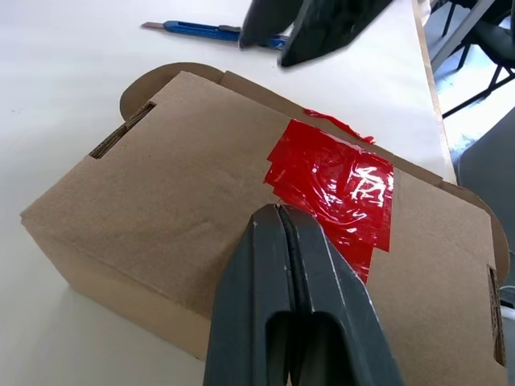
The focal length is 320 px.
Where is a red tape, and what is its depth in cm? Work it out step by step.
Location: (323, 174)
Edges: (285, 131), (389, 234)
Span in pixels = √((389 − 285)² + (234 − 131)²) = 146 px
Real span ≈ 5.5 cm
Depth = focal length × real span ÷ span in pixels = 320 × 5.5 ÷ 146 = 12.1 cm
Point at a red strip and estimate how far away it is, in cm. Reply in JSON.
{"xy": [311, 112], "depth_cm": 15.5}
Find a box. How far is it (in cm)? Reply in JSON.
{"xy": [140, 227], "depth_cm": 8.8}
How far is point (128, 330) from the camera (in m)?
0.117
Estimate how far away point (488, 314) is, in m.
0.102
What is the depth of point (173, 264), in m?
0.084
